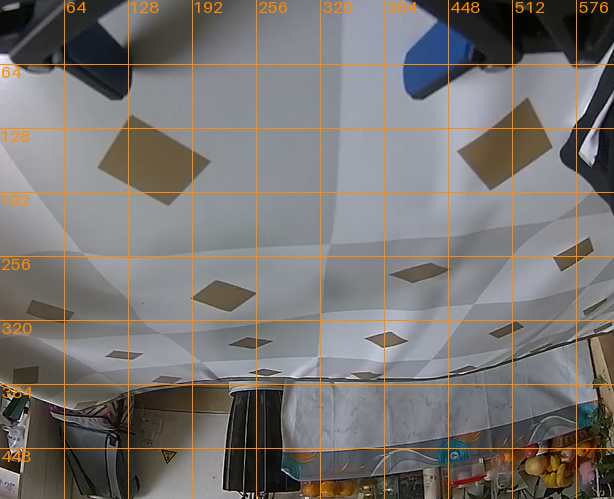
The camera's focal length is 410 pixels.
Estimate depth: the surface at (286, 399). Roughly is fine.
1.5 metres.
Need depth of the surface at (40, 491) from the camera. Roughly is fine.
1.3 metres.
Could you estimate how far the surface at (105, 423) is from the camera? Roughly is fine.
1.4 metres.
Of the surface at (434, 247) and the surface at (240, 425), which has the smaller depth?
The surface at (434, 247).
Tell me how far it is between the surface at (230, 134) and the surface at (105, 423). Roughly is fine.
1.6 metres.
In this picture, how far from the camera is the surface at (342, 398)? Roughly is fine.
1.4 metres.
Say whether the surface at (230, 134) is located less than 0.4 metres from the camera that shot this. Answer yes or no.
Yes.
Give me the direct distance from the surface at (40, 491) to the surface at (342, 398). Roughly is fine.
1.3 metres.
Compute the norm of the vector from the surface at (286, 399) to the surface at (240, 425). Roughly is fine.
0.2 metres.
